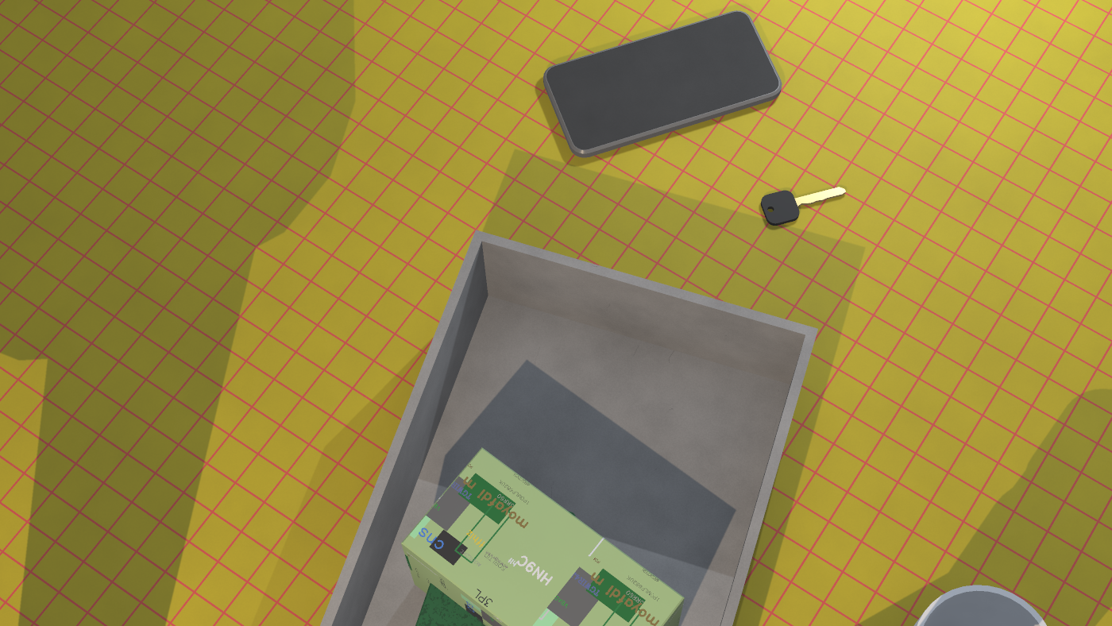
Question: What's the length of the vector from the phone at (661, 83) to the key at (790, 204) (cm)?
Answer: Roughly 11.6 cm in a straight line.

Question: What is the longest dimension of the phone (cm)?
Answer: Around 14.3 cm long.

